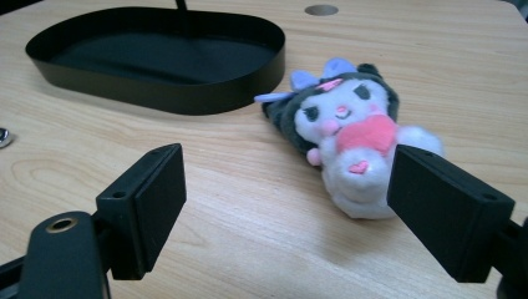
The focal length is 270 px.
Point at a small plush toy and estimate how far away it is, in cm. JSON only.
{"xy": [348, 133], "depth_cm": 13.6}
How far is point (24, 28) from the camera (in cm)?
42.7
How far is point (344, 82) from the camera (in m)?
0.163
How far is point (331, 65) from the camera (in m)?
0.193
